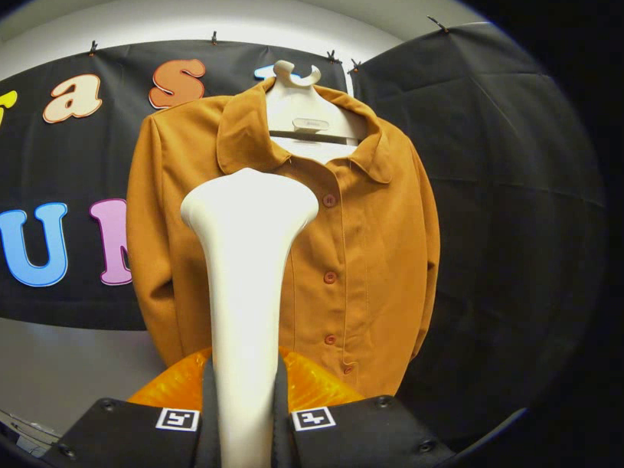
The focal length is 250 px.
Is the jacket at (x=357, y=245) out past 20 centimetres from the camera? Yes or no? Yes.
The jacket at (x=357, y=245) from the steamer at (x=246, y=260), distance (centimetres)? Round it. Write numbers in words. Twenty-one centimetres.
Estimate how far from the lens the steamer at (x=246, y=260) is. Measure in centimetres. Round it. Write numbers in words. Twelve centimetres.
